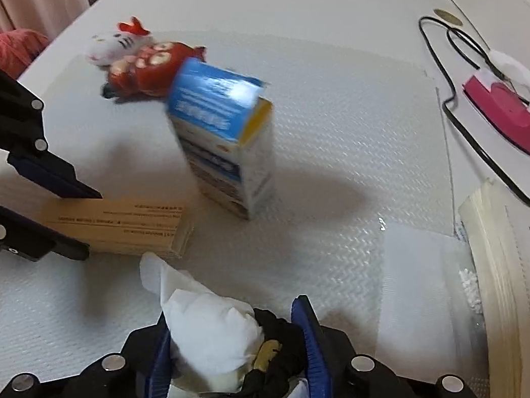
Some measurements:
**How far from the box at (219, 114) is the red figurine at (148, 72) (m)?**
approximately 0.119 m

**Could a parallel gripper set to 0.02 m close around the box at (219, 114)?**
nope

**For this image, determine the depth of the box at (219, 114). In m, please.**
approximately 0.104 m

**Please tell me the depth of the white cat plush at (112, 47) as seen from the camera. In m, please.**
approximately 0.223 m

